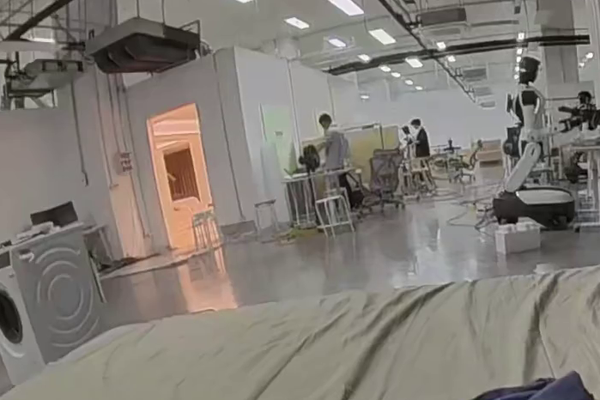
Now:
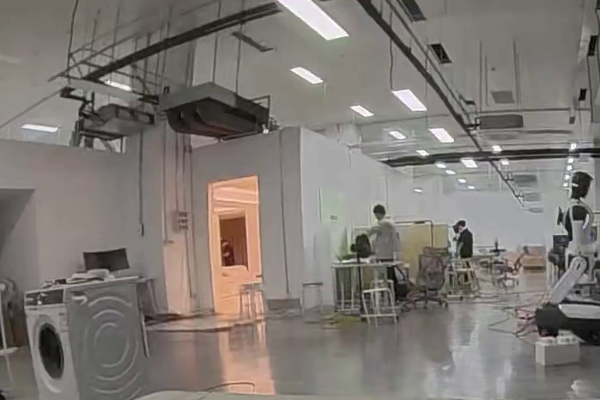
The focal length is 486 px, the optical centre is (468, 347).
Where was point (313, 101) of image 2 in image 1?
[246, 20]
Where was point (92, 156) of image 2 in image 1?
[25, 116]
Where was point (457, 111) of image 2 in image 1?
[397, 11]
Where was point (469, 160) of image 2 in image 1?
[413, 59]
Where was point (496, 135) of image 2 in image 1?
[440, 31]
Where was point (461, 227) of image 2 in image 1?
[414, 126]
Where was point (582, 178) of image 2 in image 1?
[530, 62]
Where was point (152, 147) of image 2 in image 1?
[84, 94]
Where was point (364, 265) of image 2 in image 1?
[315, 176]
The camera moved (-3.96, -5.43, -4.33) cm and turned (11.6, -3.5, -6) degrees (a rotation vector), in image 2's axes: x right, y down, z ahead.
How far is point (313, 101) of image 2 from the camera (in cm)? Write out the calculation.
Same point in image 1: (246, 20)
Lens distortion: too large to triangulate
Estimated depth ~ 753.8 cm
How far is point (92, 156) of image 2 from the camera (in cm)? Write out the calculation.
Same point in image 1: (25, 116)
Lens distortion: too large to triangulate
Estimated depth ~ 587.6 cm
